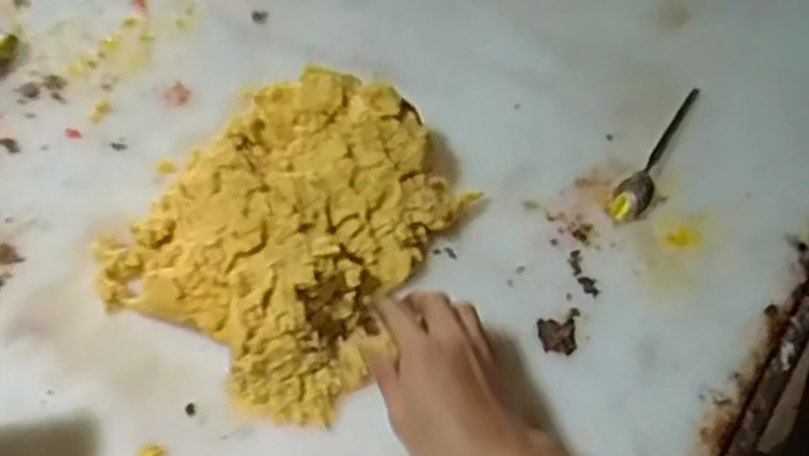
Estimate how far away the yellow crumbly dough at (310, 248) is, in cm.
56.0
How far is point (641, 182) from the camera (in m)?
0.660
